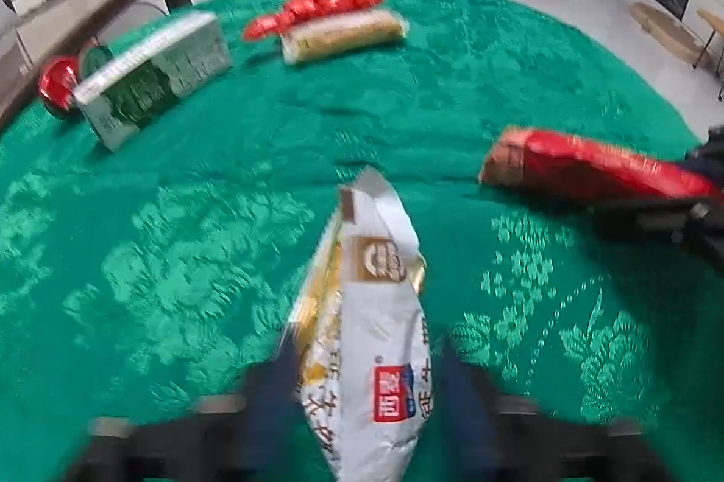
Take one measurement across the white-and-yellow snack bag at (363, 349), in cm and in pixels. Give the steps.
Actual size ≈ 3.6 cm
Opposite edges: (298, 353), (429, 346)
Apparent size = √((429 − 298)² + (353 − 346)²) = 131 px
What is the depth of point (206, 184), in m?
0.18
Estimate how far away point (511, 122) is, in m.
0.20
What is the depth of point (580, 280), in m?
0.14
